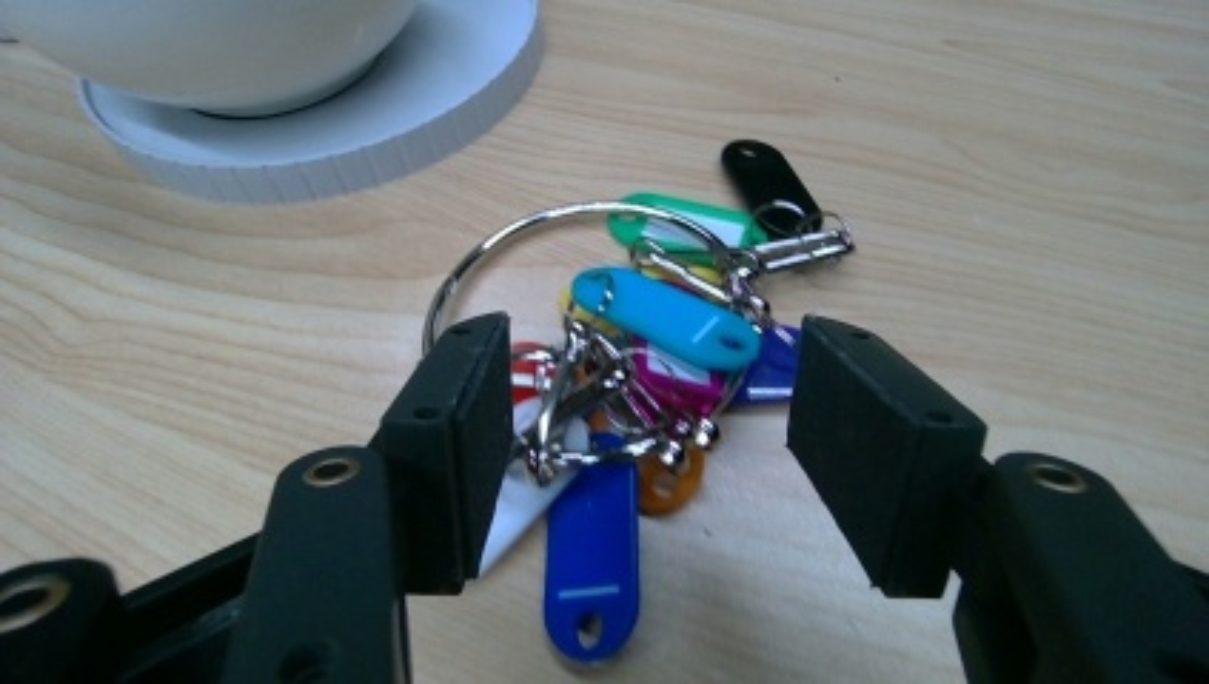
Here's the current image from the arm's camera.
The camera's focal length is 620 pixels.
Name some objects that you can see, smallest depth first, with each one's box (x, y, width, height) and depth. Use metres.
- white ceramic pot: [0, 0, 419, 117], 0.161 m
- white round saucer: [80, 0, 462, 202], 0.214 m

